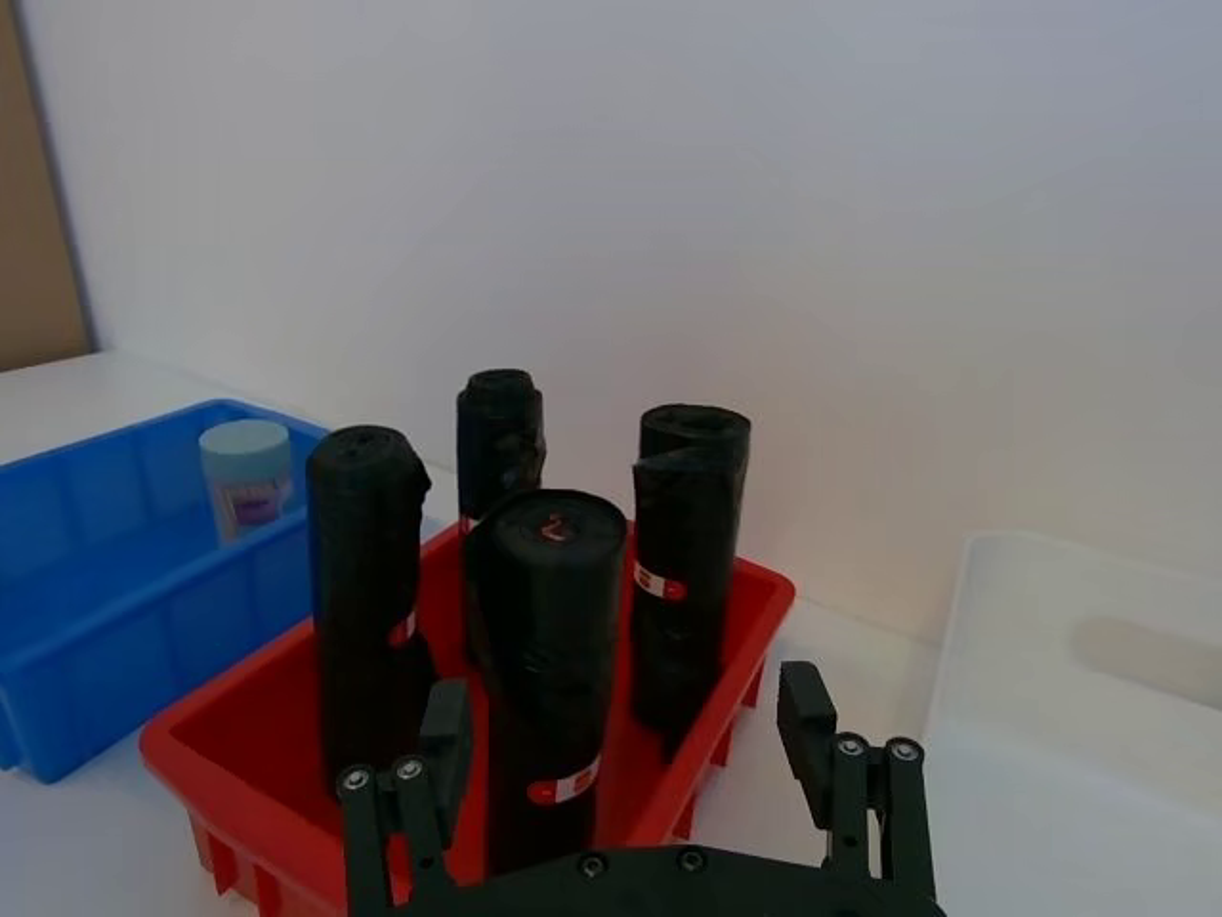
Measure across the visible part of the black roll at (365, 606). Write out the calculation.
Physical span ≈ 3.6 cm
Edge pixels: (314, 608), (415, 605)
Span in the image = √((415 - 314)² + (608 - 605)²) = 101 px
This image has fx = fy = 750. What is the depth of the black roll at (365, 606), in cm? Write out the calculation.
Depth = focal length · physical span / span in the image = 750 · 3.6 / 101 = 26.7 cm
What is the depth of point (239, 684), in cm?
28.6
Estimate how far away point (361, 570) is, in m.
0.27
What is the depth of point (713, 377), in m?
0.46
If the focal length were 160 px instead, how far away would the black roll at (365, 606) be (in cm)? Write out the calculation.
Depth = focal length · physical span / span in the image = 160 · 3.6 / 101 = 5.7 cm
